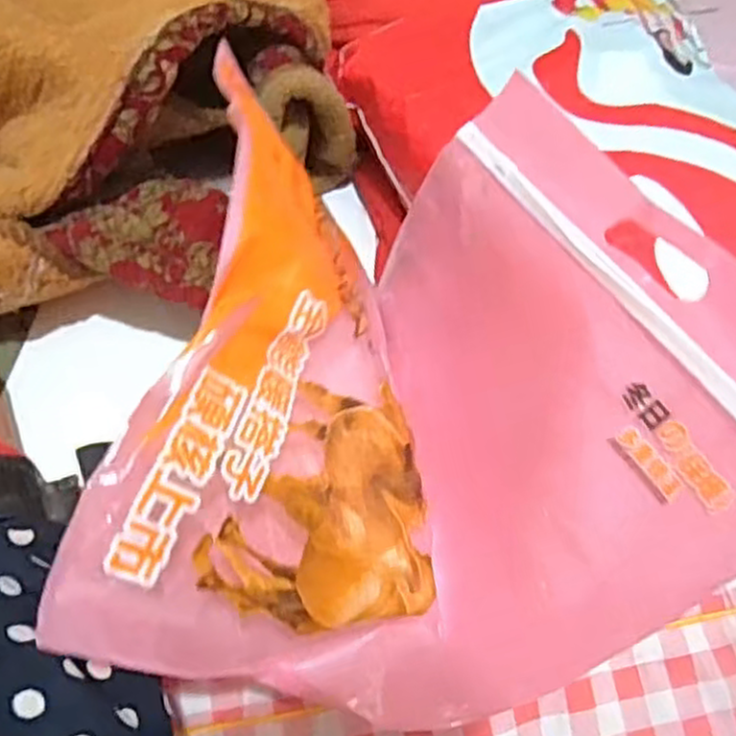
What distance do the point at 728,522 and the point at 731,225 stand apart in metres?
0.223

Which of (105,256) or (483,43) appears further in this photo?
(483,43)

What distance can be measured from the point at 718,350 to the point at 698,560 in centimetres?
9.4

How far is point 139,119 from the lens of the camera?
16.94 inches

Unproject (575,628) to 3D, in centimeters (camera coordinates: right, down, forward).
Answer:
(9.2, 11.5, 32.1)

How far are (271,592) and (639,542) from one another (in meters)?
0.159

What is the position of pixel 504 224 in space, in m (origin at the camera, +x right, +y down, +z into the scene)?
(0.078, -0.080, 0.418)

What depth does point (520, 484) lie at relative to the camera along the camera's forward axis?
0.363 m

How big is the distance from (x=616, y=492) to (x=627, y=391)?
0.156 feet

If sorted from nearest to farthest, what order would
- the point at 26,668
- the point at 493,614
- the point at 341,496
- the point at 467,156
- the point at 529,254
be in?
the point at 26,668
the point at 341,496
the point at 493,614
the point at 529,254
the point at 467,156

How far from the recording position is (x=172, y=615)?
0.919 ft

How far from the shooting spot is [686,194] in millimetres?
449

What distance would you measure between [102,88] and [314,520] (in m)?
0.267

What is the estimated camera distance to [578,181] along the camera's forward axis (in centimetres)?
40.7

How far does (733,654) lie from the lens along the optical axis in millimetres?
367

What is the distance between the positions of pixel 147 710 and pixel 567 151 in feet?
1.123

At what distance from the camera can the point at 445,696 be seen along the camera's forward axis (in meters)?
0.328

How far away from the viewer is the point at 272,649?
1.006 ft

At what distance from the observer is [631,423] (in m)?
0.338

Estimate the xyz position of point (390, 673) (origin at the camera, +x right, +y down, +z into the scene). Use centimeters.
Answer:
(1.1, 14.1, 34.0)

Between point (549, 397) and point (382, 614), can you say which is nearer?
point (382, 614)

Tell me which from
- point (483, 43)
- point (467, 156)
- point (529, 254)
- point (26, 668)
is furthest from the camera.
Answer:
point (483, 43)

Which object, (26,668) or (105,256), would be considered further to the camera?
(105,256)
